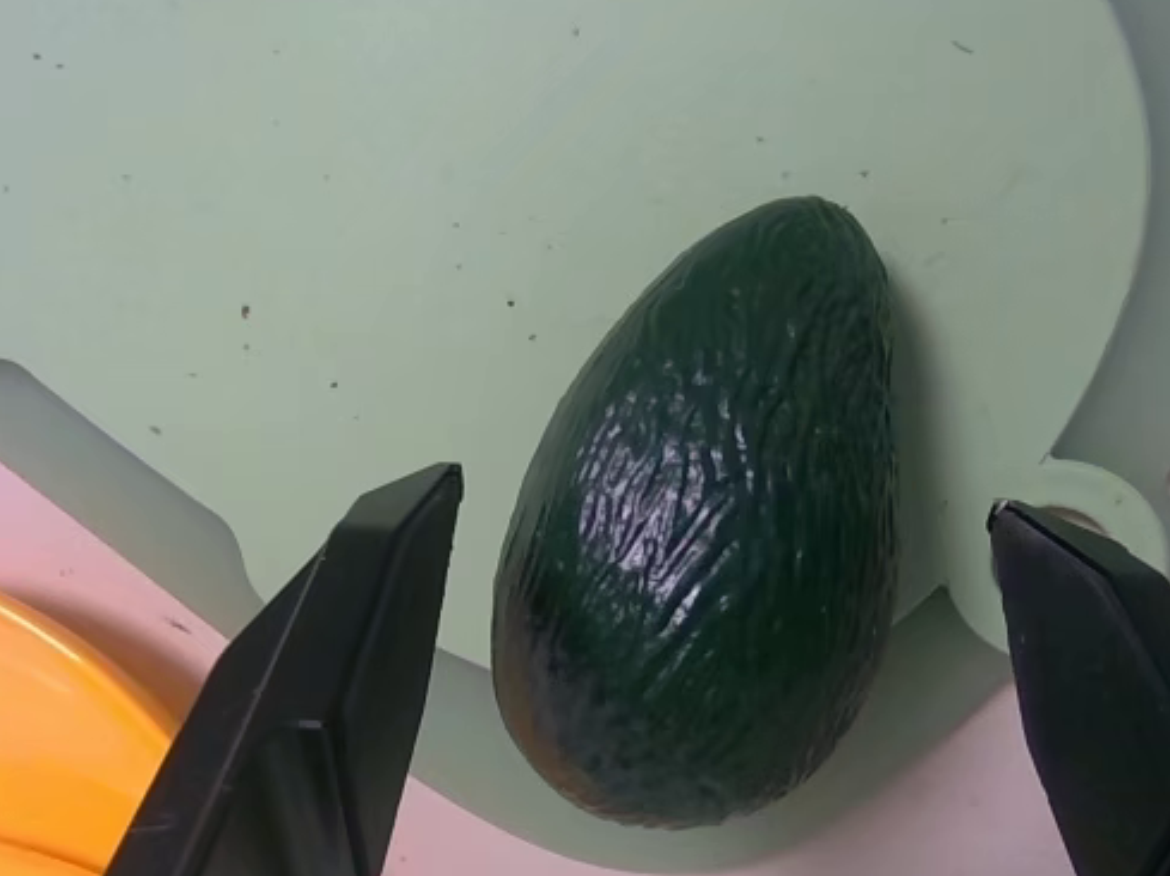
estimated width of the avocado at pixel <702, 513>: 5.5 cm
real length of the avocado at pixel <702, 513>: 8.6 cm
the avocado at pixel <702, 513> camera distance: 12.2 cm
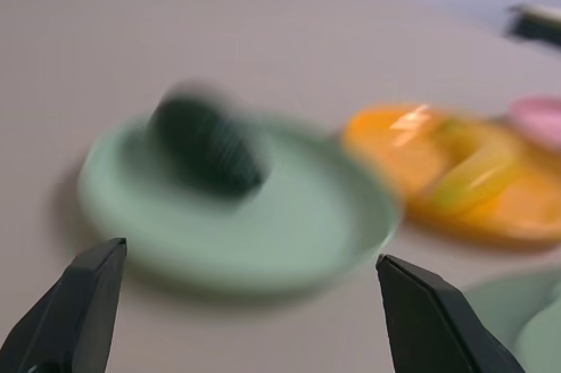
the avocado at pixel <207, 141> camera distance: 26.8 cm
